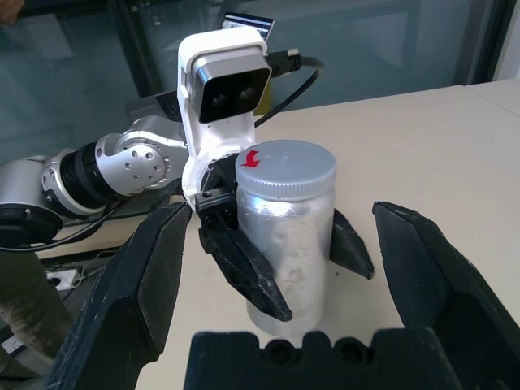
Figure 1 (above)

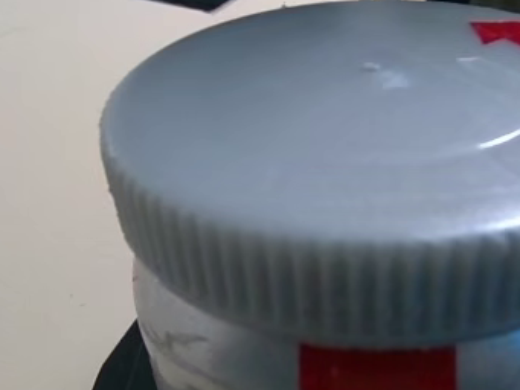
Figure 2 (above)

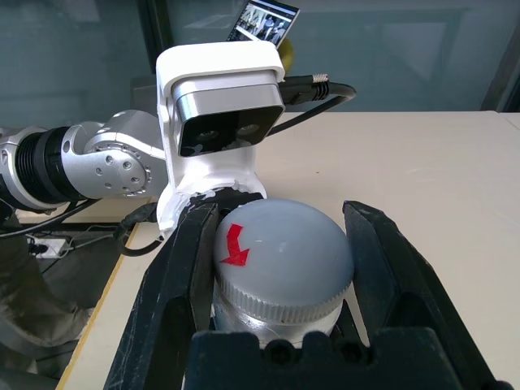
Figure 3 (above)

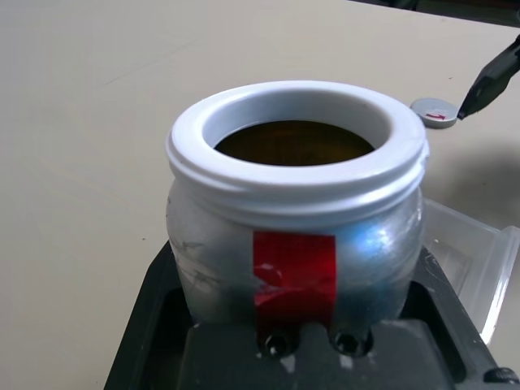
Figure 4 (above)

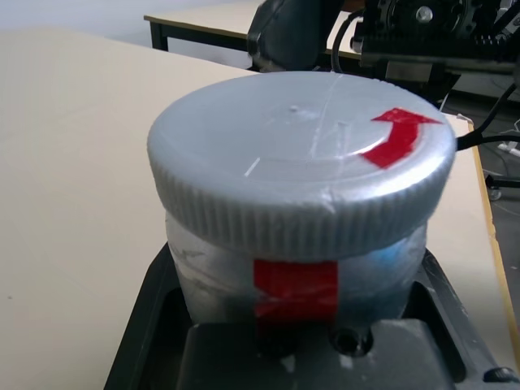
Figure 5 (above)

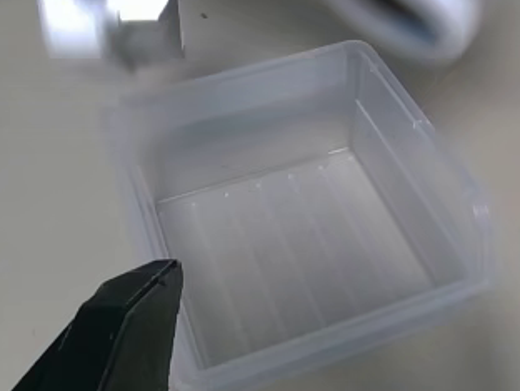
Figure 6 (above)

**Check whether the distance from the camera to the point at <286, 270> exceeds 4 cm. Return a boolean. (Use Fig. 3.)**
true

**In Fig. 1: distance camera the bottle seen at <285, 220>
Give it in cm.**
14.7 cm

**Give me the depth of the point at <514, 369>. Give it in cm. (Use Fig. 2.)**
6.2 cm

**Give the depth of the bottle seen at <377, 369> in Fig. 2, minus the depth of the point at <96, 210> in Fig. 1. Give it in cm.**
-24.1 cm

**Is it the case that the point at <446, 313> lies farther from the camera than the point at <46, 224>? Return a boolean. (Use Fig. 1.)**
false

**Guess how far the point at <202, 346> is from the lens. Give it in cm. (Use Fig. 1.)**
6.1 cm

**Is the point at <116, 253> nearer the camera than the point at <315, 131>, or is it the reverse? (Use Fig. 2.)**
the point at <315, 131>

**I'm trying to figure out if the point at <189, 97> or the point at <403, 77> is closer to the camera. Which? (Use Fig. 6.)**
the point at <189, 97>

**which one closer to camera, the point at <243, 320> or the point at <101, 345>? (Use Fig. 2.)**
the point at <243, 320>

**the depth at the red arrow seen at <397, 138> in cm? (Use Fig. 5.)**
6.3 cm

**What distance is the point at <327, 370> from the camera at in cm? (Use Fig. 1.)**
5.6 cm

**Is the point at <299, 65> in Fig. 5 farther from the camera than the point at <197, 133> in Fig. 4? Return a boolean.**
true

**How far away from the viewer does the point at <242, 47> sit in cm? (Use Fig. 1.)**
17.8 cm

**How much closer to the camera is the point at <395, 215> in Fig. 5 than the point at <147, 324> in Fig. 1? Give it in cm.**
2.5 cm

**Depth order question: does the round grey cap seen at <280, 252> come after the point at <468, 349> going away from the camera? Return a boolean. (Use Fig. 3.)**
true

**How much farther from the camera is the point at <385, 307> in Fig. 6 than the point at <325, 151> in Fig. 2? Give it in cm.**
12.6 cm

